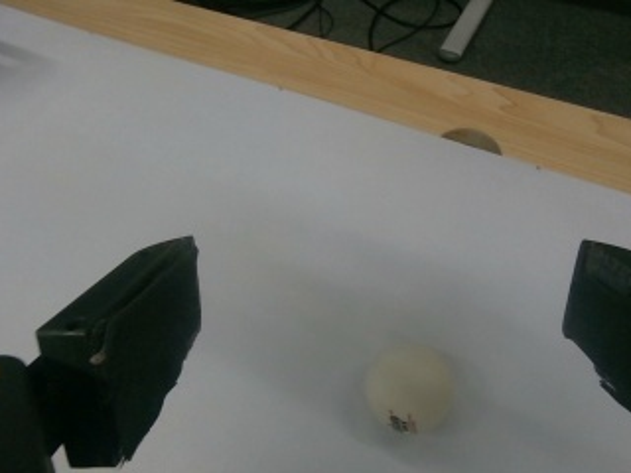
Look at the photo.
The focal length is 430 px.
Find the depth of the ball at pixel (409, 389). Answer in centimeters.
~18.4 cm
Okay, how far behind the spot at (146, 446) does the spot at (36, 123) sit? Answer in centimeters.
~12.6 cm
closer to camera: the spot at (432, 255) or the spot at (614, 93)?
the spot at (432, 255)
depth from camera for the spot at (614, 257)
Answer in centimeters.
~7.4 cm
How much distance lies between the ball at pixel (409, 389) and the spot at (630, 138), point to point? Answer in centimeters.
~28.6 cm
